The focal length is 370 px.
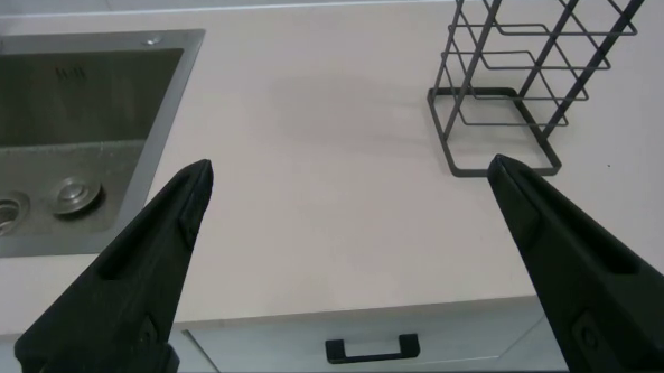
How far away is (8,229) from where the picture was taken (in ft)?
1.815

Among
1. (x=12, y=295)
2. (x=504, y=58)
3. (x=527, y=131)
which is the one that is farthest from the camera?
(x=504, y=58)

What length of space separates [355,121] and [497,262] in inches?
8.63

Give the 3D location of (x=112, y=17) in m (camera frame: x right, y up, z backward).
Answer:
(-0.385, 0.296, -0.635)

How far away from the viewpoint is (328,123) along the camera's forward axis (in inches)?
17.00

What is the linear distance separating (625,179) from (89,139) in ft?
2.565

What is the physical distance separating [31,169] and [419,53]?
26.22 inches

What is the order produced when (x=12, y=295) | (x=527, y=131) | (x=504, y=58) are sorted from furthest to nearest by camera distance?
(x=504, y=58)
(x=527, y=131)
(x=12, y=295)

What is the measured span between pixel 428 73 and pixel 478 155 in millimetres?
167

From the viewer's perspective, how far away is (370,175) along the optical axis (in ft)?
1.231

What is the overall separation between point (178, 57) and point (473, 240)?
49.5 cm

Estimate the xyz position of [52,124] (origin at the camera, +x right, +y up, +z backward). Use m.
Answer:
(-0.484, 0.106, -0.621)

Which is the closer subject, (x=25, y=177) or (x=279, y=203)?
(x=279, y=203)

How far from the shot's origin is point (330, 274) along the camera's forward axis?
0.981 feet

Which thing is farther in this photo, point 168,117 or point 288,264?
point 168,117

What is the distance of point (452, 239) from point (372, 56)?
32.2 centimetres

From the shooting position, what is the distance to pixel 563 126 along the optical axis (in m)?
0.426

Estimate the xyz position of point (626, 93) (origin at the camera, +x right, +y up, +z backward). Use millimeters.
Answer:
(381, 121, -480)

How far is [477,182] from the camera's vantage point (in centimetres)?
37.1

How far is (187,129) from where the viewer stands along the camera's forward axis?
0.425 metres

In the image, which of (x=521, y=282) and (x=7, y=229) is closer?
(x=521, y=282)

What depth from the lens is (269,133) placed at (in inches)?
16.50

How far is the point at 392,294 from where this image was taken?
11.34 inches
